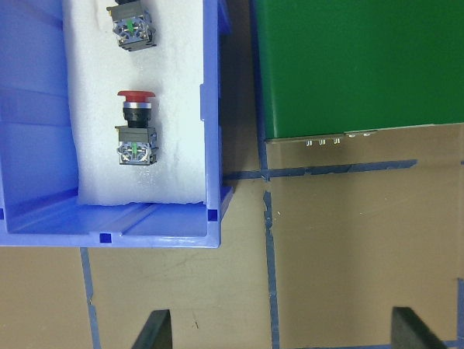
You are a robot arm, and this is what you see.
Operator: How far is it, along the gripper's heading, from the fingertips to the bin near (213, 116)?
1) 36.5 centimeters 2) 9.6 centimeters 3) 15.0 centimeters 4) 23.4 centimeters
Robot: 3
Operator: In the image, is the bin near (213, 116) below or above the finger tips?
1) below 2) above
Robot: 2
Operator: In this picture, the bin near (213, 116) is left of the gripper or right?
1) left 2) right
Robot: 1
